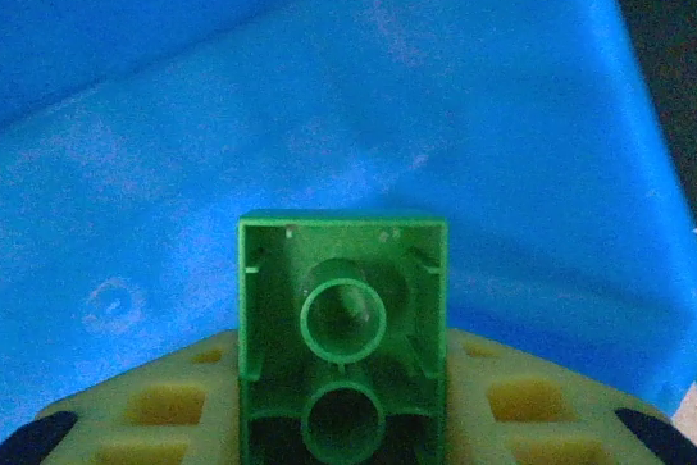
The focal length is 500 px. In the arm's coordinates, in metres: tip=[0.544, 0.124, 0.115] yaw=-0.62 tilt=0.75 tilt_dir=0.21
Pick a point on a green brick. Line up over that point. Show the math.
Green brick: pixel (342, 340)
Where the gripper would land: (195, 287)
Offset right in the picture ≈ -0.009 m (as if seen from straight overhead; perspective puts the point's pixel right of the landing spot)
Offset up in the picture ≈ 0.007 m (as if seen from straight overhead; perspective puts the point's pixel below the landing spot)
Picture right, in the arm's axes = (cos(yaw), sin(yaw)) = (cos(-0.62), sin(-0.62)) = (0.814, -0.581)
Picture up, in the arm's axes = (-sin(yaw), cos(yaw)) = (0.581, 0.814)
Move = offset right · picture right + offset up · picture up = -0.009 · (0.814, -0.581) + 0.007 · (0.581, 0.814) = (-0.003, 0.011) m
Goal = tip + move = (0.544, 0.124) + (-0.003, 0.011) = (0.541, 0.135) m
Distance to move = √((-0.003)² + 0.011²) = 0.011 m
Lined up already (within 0.02 m)? 0.011 < 0.02, so yes
